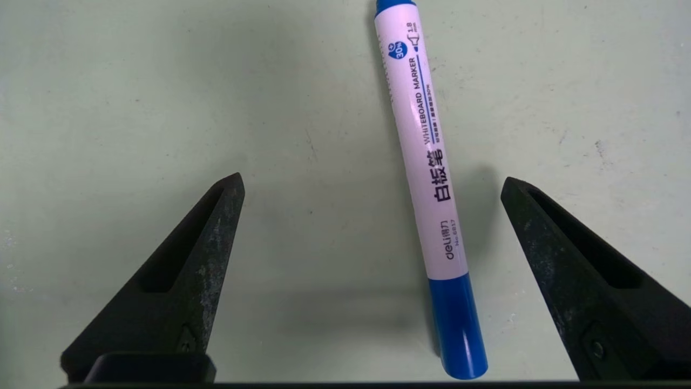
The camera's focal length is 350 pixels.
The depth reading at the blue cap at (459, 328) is 12.8 cm.
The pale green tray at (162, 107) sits 15.1 cm from the camera.
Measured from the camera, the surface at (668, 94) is 12.9 cm away.
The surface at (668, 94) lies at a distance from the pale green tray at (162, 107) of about 20.2 cm.
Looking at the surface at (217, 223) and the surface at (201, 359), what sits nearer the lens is the surface at (201, 359).
